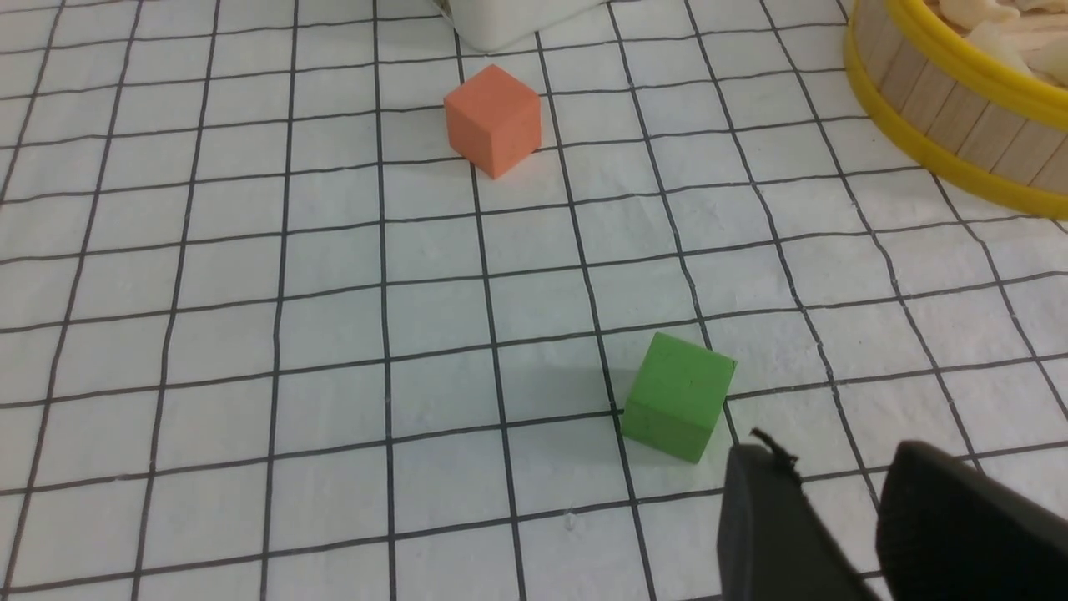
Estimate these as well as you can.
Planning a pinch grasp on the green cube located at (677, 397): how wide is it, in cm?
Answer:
About 3.4cm.
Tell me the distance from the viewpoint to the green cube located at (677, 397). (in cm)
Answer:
About 28.9cm.
